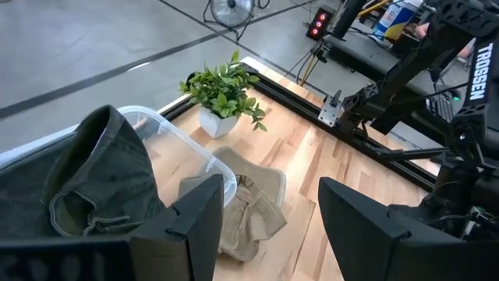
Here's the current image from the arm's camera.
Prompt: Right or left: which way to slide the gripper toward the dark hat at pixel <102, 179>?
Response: Left, as far as I can tell.

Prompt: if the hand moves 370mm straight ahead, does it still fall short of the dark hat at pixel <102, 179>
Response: no

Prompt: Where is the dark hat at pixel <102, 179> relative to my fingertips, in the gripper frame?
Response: Move the gripper 195mm left, 92mm down and 179mm forward.

